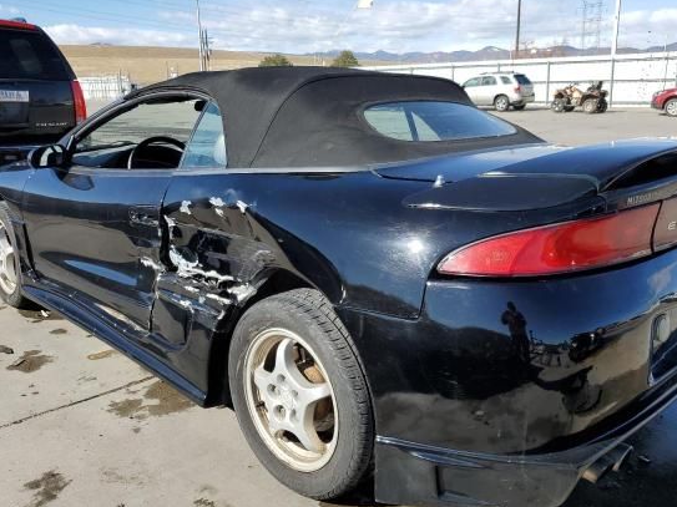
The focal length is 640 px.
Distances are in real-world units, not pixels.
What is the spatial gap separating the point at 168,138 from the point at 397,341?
8.77ft

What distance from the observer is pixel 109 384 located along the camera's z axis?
3.38 meters

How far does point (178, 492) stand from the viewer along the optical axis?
246 centimetres

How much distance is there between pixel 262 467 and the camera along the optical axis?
8.50 feet

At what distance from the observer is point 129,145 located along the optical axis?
4.13m

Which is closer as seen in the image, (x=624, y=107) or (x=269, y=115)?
(x=269, y=115)

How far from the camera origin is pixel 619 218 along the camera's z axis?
185cm

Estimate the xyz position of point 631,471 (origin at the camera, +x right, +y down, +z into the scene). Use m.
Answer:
(1.14, 0.85, 2.47)

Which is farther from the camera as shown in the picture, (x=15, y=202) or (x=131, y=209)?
(x=15, y=202)

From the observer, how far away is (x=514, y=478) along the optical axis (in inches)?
70.5

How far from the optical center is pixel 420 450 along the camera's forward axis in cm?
190

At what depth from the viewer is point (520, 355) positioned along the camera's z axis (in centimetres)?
172

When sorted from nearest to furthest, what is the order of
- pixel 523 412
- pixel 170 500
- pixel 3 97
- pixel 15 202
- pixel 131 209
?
pixel 523 412 → pixel 170 500 → pixel 131 209 → pixel 15 202 → pixel 3 97

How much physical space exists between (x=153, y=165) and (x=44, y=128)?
139 inches

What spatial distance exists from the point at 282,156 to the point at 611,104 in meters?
33.3

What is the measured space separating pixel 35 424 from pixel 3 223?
179 centimetres

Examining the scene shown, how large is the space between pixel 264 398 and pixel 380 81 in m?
1.55

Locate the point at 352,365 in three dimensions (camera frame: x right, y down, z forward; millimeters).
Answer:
(44, 357, 2040)

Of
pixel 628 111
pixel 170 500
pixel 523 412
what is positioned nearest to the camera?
pixel 523 412

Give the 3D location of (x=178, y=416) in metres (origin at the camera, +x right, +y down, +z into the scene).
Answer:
(-0.75, 0.77, 3.03)

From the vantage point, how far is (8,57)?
6524 mm

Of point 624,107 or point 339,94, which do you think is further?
point 624,107

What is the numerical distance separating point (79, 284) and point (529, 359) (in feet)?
8.80
